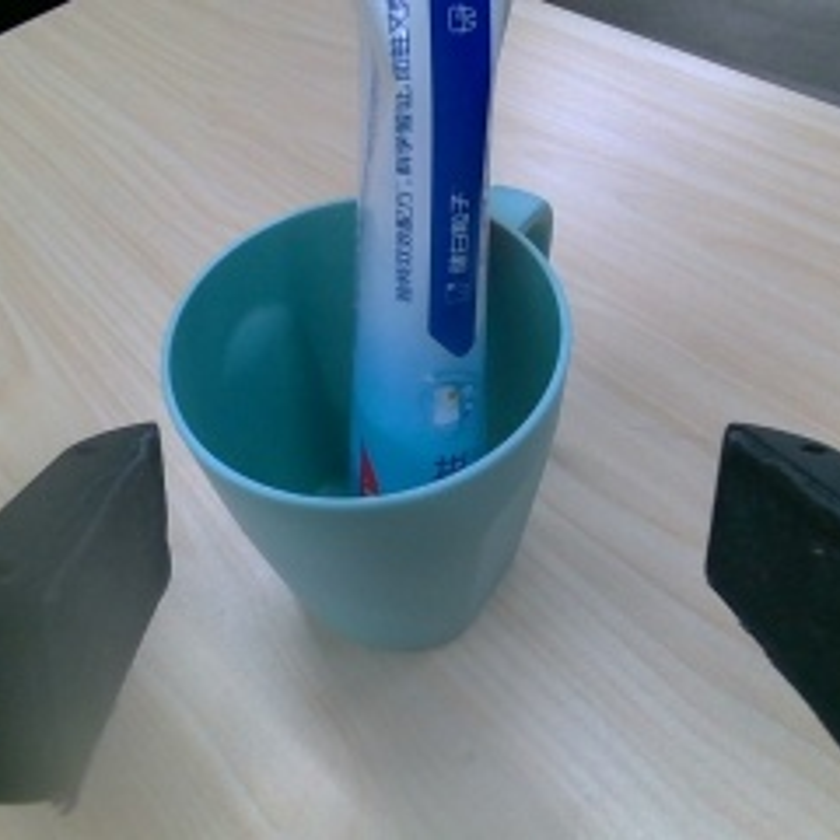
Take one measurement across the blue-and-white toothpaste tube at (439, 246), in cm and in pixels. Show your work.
Actual size ≈ 2.5 cm
Edges: (358, 245), (484, 247)
Size in the image = sqrt((484 - 358)^2 + (247 - 245)^2) = 126 px
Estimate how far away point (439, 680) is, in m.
0.214
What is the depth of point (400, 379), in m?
0.158
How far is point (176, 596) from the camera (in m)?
0.239
